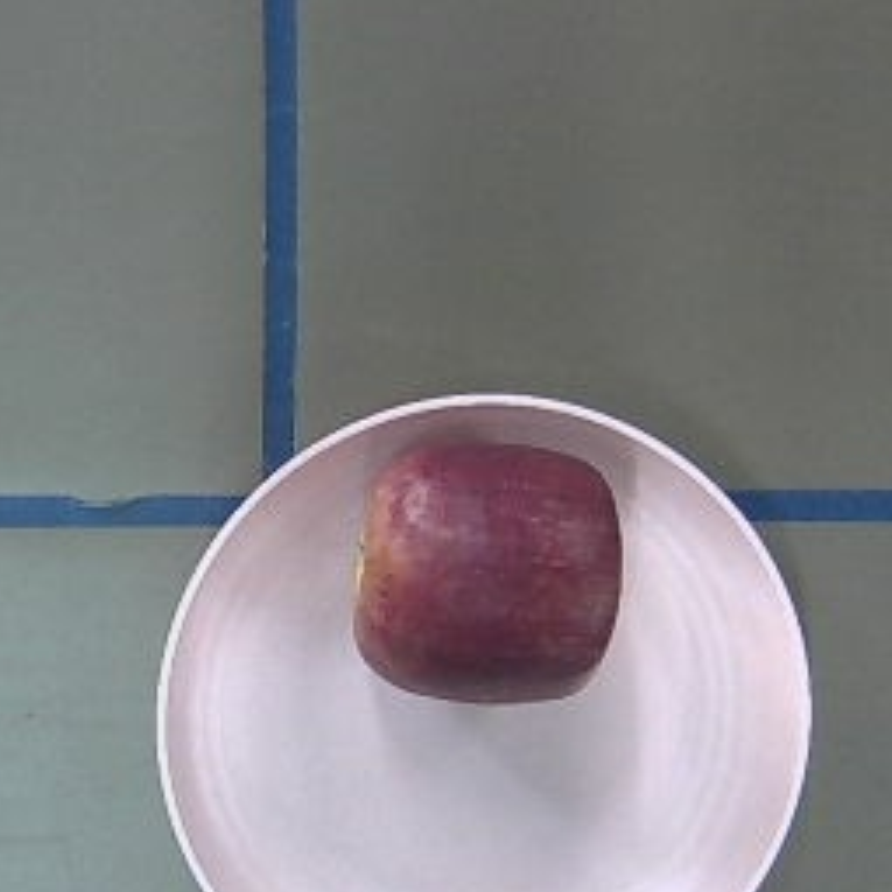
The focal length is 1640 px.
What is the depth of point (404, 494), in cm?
44.6
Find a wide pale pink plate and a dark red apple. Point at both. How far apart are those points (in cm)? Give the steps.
Wide pale pink plate: at (473, 883), depth ≈ 52.1 cm
Dark red apple: at (494, 571), depth ≈ 43.2 cm
Gap in the image plane ≈ 9.8 cm
Depth gap = 52.1 − 43.2 = 8.9 cm
Distance = √(gap in the image plane² + depth gap²) = √(9.8² + 8.9²) = 13.2 cm
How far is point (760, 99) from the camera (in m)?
0.498
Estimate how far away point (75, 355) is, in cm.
50.2
